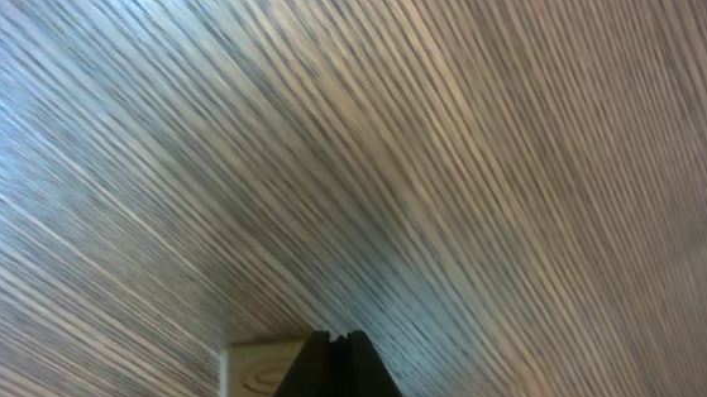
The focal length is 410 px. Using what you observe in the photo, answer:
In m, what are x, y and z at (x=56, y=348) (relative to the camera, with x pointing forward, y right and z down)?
(0.105, -0.079, 0.040)

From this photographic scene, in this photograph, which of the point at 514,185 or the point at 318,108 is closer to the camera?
the point at 318,108

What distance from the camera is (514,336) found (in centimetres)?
14.7

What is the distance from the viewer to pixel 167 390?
0.117 m

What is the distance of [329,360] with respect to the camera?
0.264 feet

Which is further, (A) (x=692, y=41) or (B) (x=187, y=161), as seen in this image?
(A) (x=692, y=41)

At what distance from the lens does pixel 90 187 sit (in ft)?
0.316

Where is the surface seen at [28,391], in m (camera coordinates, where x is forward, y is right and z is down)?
(0.107, -0.088, 0.052)

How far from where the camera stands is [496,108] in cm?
11.8

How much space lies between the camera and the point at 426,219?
0.123 metres

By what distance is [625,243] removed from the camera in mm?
148

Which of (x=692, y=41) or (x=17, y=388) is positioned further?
(x=692, y=41)

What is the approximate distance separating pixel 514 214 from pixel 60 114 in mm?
126

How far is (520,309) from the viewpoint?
5.67 inches

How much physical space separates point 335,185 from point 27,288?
0.270 feet

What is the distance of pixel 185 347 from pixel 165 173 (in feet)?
0.167

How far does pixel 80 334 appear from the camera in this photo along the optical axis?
106mm

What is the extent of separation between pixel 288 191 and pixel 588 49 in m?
0.095

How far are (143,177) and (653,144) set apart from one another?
156mm

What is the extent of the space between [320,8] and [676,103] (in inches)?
4.68

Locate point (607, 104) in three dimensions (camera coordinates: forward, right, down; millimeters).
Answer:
(128, 78, -29)
